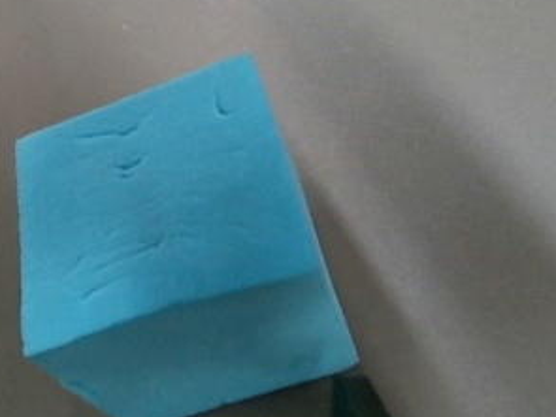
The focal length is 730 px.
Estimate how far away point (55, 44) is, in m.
0.296
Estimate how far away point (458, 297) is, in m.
0.187
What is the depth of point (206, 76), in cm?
18.1
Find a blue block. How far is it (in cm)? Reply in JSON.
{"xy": [178, 297], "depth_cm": 14.8}
